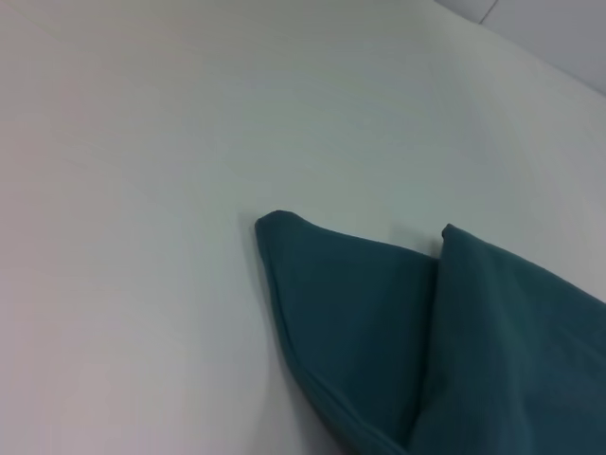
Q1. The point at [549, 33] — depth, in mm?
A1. 1017 mm

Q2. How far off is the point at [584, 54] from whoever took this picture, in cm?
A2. 106.1 cm

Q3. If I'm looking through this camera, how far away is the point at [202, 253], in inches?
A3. 10.5 in

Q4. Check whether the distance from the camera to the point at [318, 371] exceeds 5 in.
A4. Yes

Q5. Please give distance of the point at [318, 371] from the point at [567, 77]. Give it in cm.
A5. 100.3 cm

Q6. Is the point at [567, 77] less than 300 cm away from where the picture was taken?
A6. Yes

